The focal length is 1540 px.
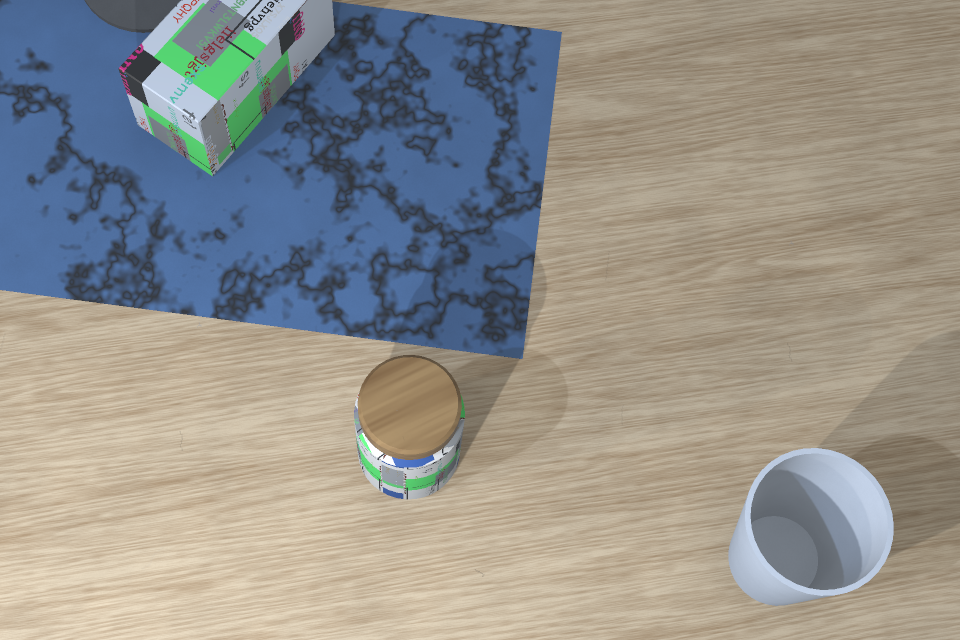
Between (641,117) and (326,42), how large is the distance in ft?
0.685

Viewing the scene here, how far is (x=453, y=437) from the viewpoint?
2.716 feet

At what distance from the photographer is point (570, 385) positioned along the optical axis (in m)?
0.927

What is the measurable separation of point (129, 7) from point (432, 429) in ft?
1.237

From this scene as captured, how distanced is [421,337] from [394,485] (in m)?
0.107

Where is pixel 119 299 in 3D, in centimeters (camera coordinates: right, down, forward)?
(-21.8, -1.2, 93.2)

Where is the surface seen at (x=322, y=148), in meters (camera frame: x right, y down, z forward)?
(-0.099, -0.108, 0.973)

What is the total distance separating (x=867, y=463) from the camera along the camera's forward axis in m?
0.920

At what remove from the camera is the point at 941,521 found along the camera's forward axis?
2.984ft

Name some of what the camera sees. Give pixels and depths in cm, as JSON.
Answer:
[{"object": "jar", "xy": [409, 426], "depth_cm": 81.1}]

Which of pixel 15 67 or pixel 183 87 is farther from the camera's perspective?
pixel 15 67

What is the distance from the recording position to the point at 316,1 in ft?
3.082

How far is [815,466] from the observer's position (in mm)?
830

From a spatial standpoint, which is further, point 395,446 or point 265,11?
point 265,11

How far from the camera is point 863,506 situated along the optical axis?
0.828m

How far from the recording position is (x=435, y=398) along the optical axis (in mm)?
817

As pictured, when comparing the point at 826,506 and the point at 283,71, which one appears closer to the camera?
the point at 826,506

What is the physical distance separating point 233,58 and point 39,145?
149mm
